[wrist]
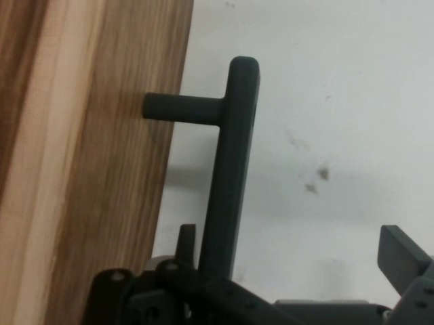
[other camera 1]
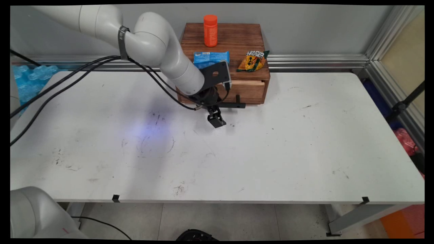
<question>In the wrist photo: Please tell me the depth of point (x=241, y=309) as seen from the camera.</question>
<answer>The photo places point (x=241, y=309) at a depth of 100 mm.</answer>
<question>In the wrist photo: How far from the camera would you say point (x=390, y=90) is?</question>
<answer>Point (x=390, y=90) sits 255 mm from the camera.</answer>
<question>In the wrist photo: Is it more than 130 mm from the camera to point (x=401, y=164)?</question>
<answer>Yes</answer>
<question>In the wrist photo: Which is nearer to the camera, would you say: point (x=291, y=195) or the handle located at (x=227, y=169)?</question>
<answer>In the depth comparison of point (x=291, y=195) and the handle located at (x=227, y=169), the closer one is the handle located at (x=227, y=169).</answer>
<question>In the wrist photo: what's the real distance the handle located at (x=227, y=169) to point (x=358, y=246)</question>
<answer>Going straight from the handle located at (x=227, y=169) to point (x=358, y=246) covers 110 mm.</answer>
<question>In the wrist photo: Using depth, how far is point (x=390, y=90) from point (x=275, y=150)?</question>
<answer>The direct distance between point (x=390, y=90) and point (x=275, y=150) works out to 79 mm.</answer>
